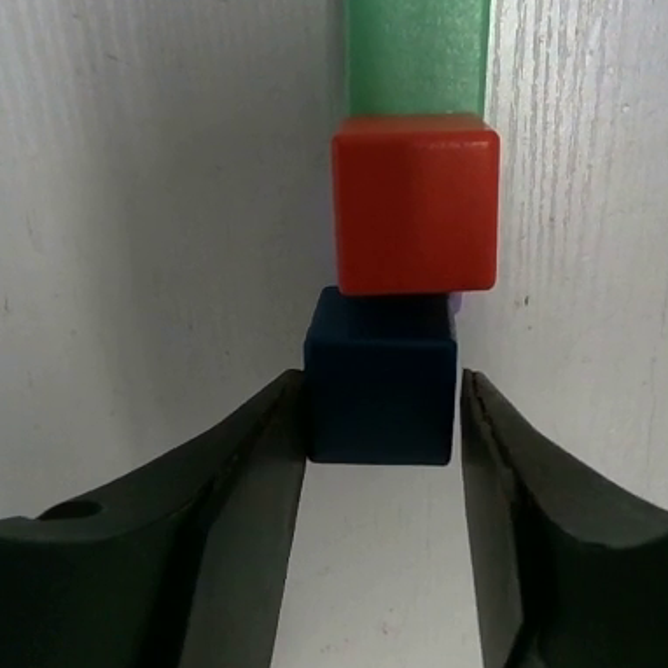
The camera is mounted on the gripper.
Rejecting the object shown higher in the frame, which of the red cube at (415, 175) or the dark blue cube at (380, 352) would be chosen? the dark blue cube
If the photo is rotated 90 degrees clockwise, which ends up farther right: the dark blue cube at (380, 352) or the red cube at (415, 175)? the red cube
